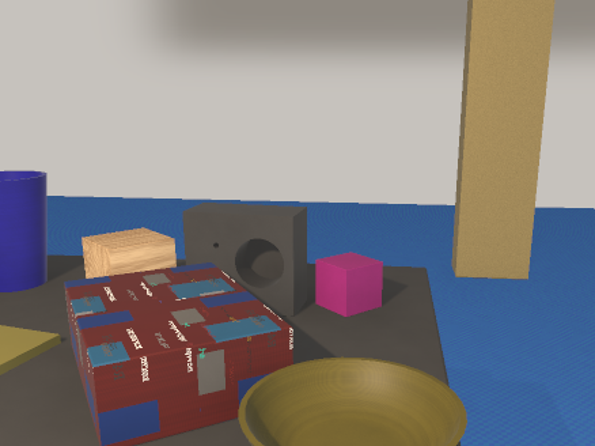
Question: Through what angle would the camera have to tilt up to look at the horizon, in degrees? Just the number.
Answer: 12

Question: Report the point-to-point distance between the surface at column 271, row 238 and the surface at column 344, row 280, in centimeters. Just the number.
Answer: 6.6

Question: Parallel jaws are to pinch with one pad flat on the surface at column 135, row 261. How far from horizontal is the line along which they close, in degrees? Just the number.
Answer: 0

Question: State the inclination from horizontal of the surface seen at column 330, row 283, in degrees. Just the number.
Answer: 90

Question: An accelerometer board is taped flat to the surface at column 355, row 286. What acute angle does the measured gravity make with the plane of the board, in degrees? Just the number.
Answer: 0

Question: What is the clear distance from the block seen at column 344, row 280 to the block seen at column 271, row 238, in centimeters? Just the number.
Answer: 1.0

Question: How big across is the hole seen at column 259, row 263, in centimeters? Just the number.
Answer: 4.1

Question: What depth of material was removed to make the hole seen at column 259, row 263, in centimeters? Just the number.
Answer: 2.6

